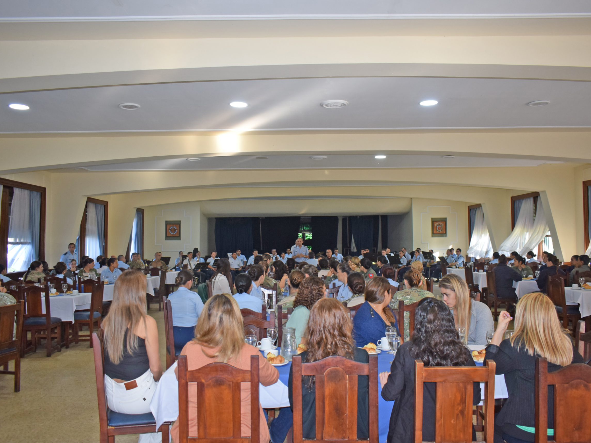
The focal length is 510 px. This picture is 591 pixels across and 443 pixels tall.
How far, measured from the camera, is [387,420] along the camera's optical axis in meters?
2.80

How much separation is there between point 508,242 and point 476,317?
35.6ft

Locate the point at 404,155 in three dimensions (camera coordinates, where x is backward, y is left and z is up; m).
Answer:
(-9.29, -1.97, 1.20)

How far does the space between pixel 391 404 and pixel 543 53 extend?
2875mm

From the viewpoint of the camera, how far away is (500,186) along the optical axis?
37.5 ft

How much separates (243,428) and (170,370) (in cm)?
62

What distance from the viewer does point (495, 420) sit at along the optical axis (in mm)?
2812

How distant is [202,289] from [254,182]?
13.4 feet

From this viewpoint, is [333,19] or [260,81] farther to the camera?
[260,81]

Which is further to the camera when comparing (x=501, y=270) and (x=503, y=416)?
(x=501, y=270)

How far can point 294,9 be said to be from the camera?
338 centimetres

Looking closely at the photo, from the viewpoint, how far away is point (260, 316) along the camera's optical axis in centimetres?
423

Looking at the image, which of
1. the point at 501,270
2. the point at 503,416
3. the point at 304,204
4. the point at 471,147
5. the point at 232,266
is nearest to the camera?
the point at 503,416

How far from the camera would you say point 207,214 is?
60.7 ft

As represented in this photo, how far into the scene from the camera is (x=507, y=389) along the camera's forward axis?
2776mm

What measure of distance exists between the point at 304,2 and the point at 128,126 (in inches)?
167

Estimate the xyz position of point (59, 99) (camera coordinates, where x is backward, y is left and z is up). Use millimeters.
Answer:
(-5437, 2495, 1286)

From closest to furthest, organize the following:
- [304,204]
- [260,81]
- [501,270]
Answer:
[260,81], [501,270], [304,204]

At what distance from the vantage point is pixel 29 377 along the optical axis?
18.5 ft

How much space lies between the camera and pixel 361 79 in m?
4.75

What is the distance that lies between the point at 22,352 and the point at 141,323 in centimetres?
445

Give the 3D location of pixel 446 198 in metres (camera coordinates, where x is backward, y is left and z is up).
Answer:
(-14.54, -4.28, 0.65)
